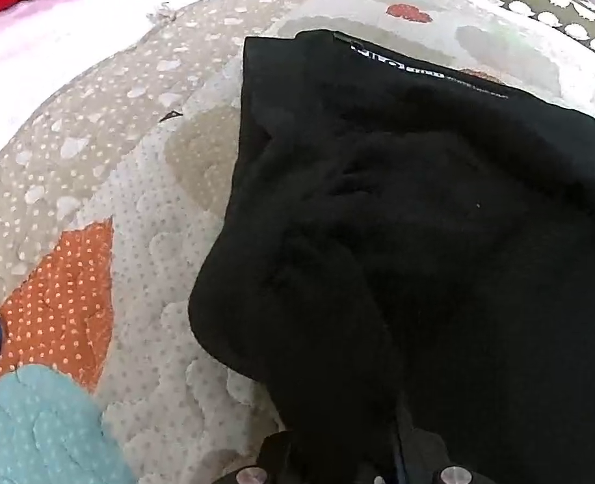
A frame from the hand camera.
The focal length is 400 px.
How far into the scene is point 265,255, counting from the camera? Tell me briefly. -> The distance between the lens and point 265,255 is 13.2 centimeters.
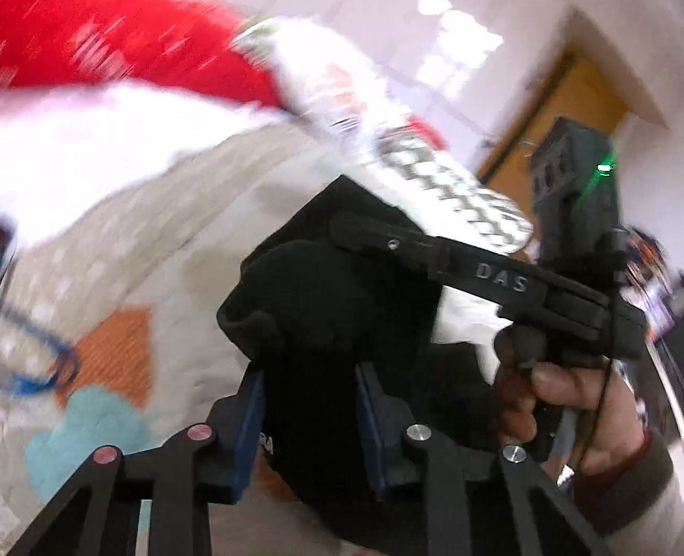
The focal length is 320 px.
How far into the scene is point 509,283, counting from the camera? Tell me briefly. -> The distance between the lens and point 509,283 is 11.4 centimeters.
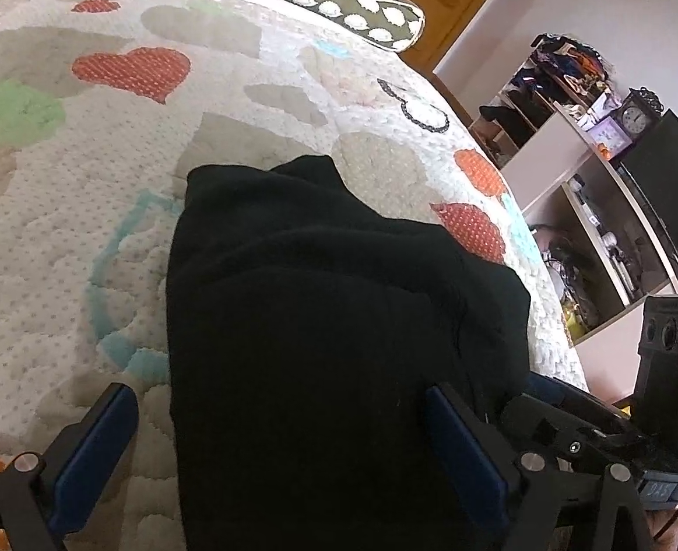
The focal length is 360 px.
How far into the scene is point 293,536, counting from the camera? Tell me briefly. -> The distance between the lens and point 293,536 is 8.6 centimeters.
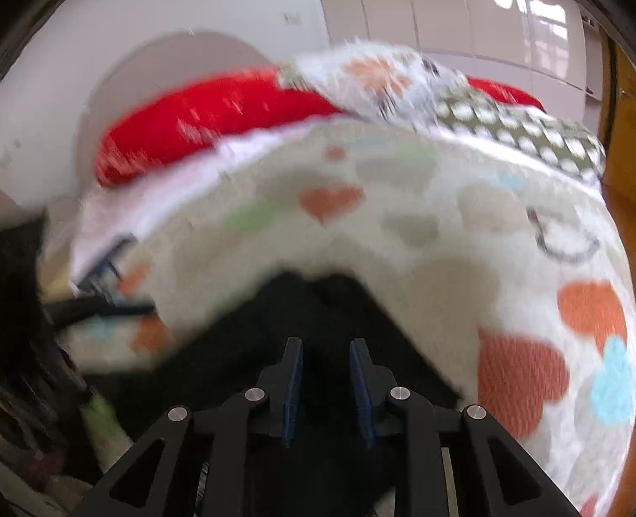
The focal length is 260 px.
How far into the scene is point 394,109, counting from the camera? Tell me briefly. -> The distance between the lens and point 394,109 is 51.6 centimeters.
